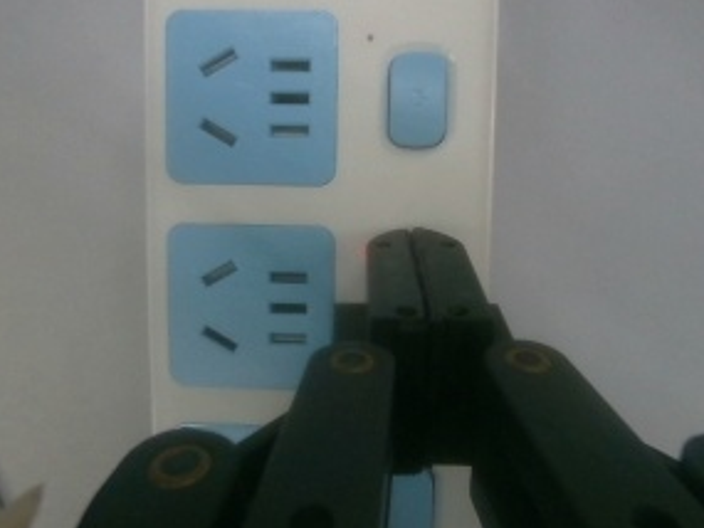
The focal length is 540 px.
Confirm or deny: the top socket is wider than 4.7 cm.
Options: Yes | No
No
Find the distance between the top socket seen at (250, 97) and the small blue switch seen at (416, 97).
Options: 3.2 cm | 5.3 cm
3.2 cm
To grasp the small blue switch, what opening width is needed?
1.1 cm
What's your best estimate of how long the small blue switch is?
1.8 cm
